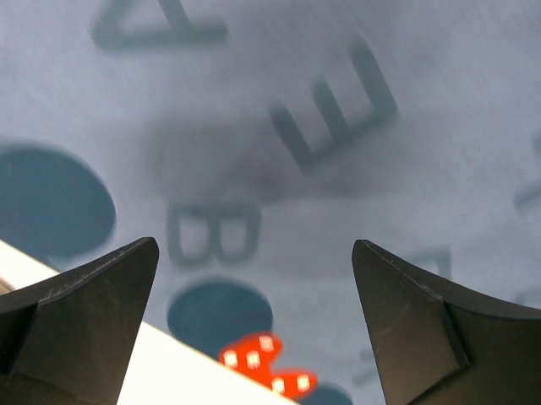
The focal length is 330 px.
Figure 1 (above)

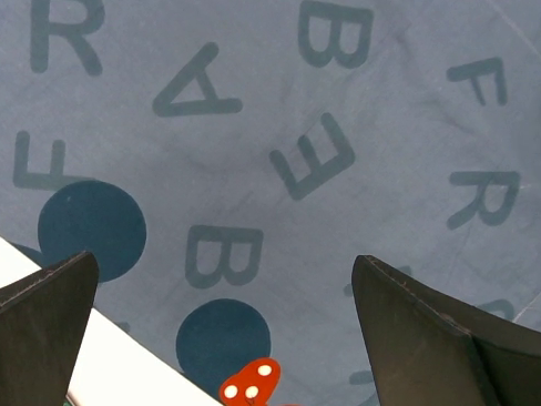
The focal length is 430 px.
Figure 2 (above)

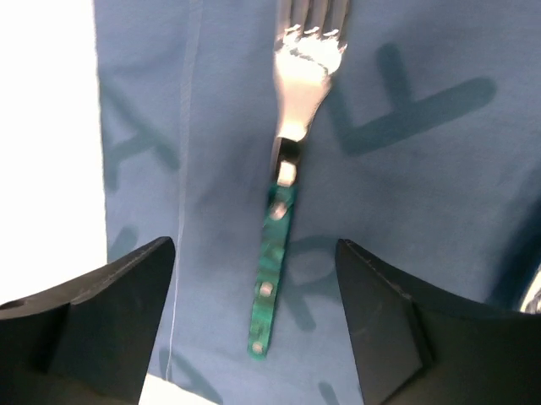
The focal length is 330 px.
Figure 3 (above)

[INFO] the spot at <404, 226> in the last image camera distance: 140 millimetres
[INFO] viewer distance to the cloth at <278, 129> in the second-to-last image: 310 millimetres
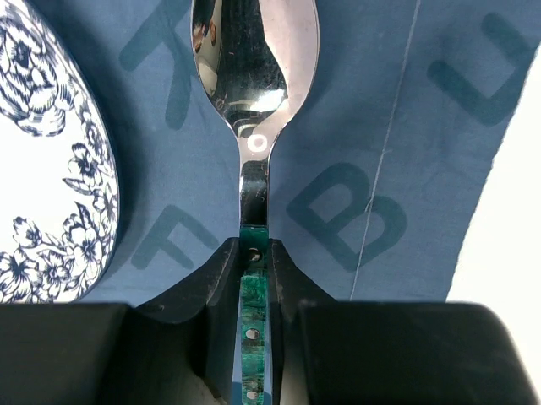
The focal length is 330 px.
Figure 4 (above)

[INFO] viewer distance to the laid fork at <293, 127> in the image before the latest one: 134 millimetres
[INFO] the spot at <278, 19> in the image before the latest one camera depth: 120 millimetres
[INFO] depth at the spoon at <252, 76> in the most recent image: 109 millimetres
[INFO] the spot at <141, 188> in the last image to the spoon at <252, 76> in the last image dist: 107 millimetres
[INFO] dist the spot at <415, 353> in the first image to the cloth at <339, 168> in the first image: 105 millimetres
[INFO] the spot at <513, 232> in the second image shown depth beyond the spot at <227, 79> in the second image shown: 62 millimetres
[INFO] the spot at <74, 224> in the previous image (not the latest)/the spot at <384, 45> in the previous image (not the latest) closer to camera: the spot at <384, 45> in the previous image (not the latest)
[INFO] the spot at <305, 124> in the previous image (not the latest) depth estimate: 132 millimetres
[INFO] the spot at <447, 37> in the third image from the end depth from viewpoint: 331 millimetres
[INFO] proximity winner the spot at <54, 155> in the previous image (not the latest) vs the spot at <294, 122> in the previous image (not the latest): the spot at <294, 122> in the previous image (not the latest)
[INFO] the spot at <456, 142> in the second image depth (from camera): 341 millimetres
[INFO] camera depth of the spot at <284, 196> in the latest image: 173 millimetres
